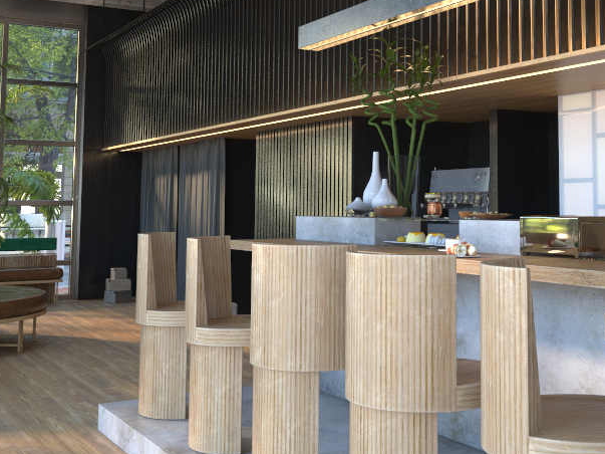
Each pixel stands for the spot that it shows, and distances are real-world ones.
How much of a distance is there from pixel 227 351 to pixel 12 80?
9.26 metres

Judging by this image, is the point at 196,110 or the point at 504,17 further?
the point at 196,110

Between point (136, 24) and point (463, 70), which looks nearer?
point (463, 70)

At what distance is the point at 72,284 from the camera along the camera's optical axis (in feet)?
42.2

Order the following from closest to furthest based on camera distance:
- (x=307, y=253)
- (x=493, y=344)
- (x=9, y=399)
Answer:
(x=493, y=344) → (x=307, y=253) → (x=9, y=399)

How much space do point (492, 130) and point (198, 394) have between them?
3569mm

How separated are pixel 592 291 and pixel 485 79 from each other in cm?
208

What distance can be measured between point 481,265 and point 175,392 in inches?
116

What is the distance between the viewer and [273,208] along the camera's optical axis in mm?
8978

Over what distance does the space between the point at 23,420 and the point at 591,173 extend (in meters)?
3.82

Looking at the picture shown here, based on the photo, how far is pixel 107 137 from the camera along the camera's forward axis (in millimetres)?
12694

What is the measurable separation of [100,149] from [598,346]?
33.5 feet

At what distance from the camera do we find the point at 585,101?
5.72 meters

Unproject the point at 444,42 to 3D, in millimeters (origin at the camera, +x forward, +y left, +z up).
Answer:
(5462, -886, 1151)

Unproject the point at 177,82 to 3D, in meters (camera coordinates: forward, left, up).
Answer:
(10.06, 1.39, 1.61)

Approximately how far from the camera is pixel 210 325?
14.1 feet

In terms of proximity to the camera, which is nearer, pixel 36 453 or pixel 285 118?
pixel 36 453

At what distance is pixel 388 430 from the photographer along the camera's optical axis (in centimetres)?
287

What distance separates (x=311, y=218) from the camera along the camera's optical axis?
5.74m

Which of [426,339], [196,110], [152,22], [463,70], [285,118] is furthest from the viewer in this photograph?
[152,22]

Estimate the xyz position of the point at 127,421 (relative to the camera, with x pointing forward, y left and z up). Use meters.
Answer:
(4.98, 0.89, -1.00)

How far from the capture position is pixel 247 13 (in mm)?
8251

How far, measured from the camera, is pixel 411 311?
9.17 feet
